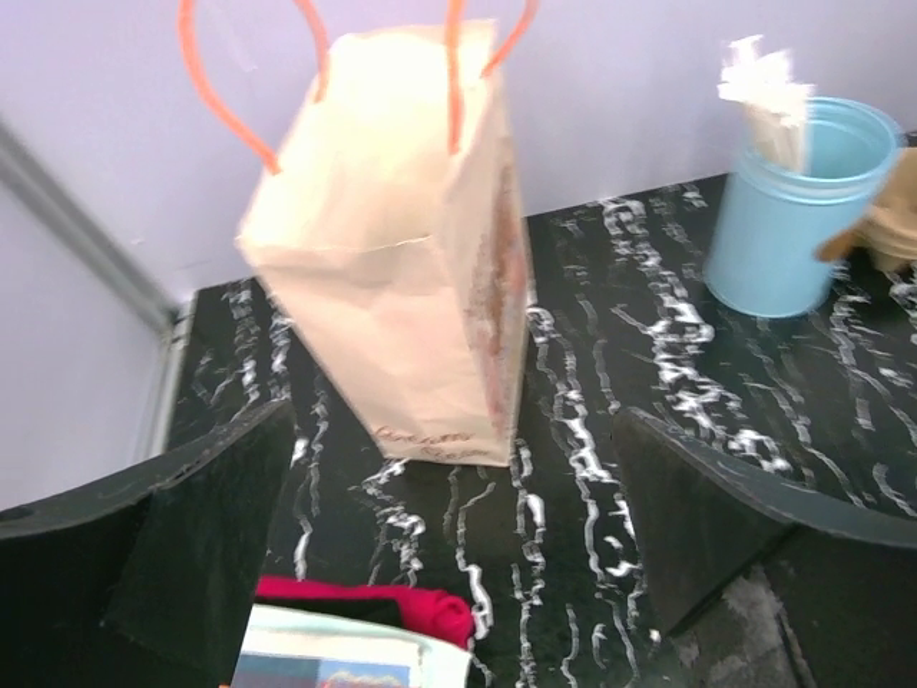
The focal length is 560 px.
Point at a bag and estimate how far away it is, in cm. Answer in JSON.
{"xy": [383, 232], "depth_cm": 49.8}
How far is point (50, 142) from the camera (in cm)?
50.0
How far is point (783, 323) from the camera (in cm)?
50.9
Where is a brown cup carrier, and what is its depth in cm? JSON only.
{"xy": [886, 230], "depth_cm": 47.3}
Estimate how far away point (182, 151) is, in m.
0.525
